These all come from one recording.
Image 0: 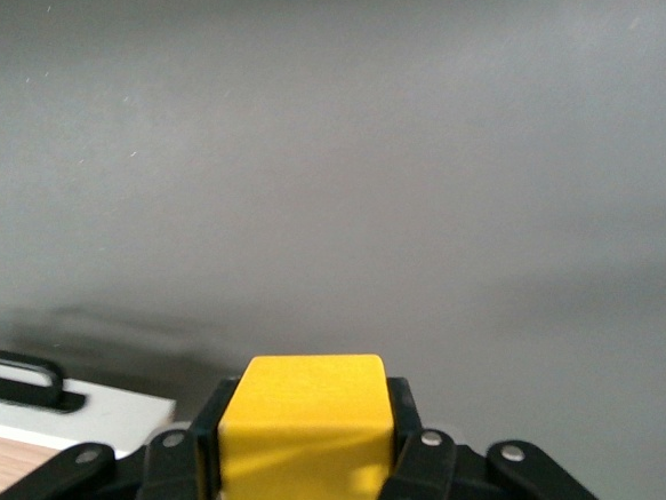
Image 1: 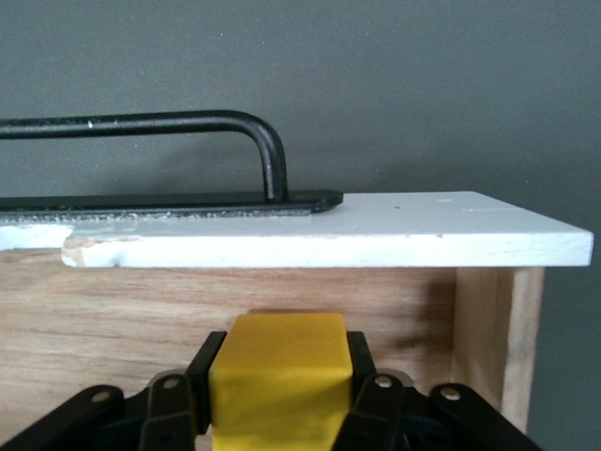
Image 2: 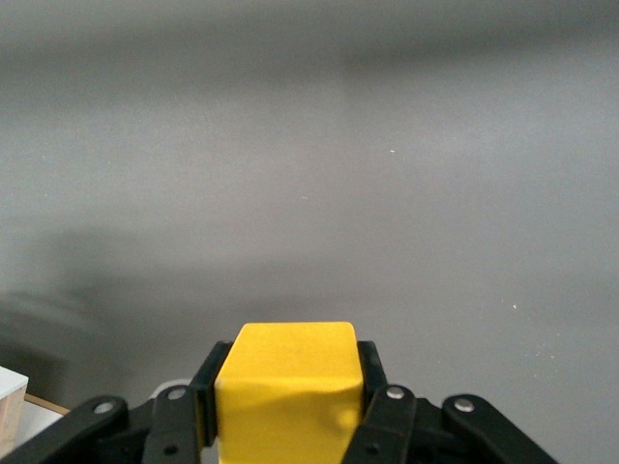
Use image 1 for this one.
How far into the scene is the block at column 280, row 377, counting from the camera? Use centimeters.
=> 11.6 cm
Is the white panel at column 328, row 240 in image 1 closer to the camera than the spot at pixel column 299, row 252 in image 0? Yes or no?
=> yes
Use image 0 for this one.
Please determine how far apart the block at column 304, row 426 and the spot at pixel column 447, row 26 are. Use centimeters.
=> 42.2 cm
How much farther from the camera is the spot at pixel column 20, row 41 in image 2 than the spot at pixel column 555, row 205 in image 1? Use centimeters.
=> 24.8 cm
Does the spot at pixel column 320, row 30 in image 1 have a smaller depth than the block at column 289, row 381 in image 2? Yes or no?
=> no
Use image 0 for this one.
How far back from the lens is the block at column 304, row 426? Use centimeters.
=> 11.8 cm
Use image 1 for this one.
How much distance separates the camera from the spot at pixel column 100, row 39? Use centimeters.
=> 25.5 cm
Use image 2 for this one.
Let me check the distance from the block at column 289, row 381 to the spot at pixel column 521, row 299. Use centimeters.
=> 45.7 cm
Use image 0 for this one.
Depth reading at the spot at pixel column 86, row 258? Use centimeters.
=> 49.3 cm
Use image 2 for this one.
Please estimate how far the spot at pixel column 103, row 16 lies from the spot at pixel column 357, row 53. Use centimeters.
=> 34.4 cm
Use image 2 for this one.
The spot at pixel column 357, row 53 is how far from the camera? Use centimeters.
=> 45.6 cm
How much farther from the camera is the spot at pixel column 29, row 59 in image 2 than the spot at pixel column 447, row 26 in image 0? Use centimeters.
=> 9.7 cm
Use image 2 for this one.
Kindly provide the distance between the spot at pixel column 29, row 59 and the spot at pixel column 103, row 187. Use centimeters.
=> 20.1 cm
